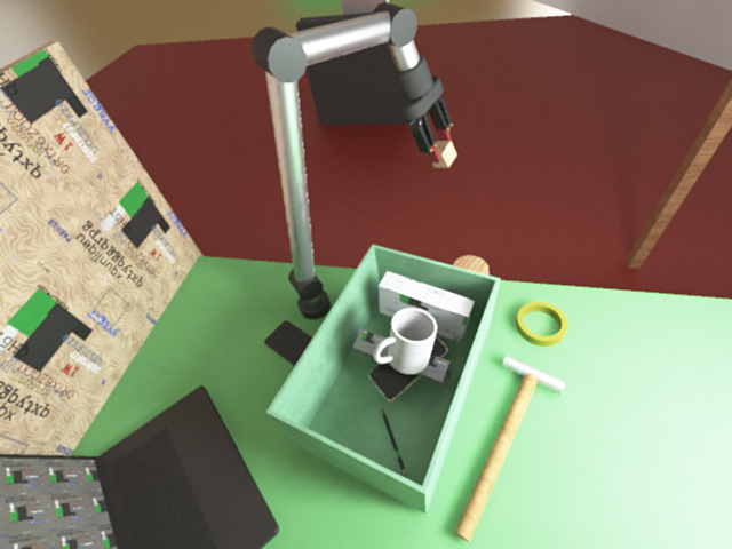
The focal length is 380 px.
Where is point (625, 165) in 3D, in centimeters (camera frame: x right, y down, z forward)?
(161.2, -68.0, 236.9)

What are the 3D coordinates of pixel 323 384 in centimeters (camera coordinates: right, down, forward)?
(-8.3, 21.5, 74.1)

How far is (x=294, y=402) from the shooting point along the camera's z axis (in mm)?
651

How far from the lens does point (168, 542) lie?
63.0cm

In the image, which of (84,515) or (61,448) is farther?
(61,448)

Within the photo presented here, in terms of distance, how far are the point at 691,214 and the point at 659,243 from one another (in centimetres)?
30.8

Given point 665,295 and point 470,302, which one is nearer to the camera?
point 470,302

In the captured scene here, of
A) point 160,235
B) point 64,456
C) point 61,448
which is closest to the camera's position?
point 64,456

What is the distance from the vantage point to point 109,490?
69.7 centimetres

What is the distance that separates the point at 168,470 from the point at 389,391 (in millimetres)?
434

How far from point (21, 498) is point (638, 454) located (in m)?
0.982

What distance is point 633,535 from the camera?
569 millimetres

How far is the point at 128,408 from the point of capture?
31.88 inches

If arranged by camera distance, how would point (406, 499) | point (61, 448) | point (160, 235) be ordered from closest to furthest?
point (406, 499) < point (61, 448) < point (160, 235)

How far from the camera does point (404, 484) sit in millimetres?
508

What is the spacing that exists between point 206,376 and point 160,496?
233 millimetres

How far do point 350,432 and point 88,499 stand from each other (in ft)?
1.519

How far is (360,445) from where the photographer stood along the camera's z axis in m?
0.699

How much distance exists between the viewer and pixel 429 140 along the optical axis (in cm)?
77.5

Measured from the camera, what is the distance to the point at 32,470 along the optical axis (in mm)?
624

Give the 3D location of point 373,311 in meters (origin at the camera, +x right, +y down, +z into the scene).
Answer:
(0.017, 0.086, 0.884)

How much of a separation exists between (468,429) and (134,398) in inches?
27.56
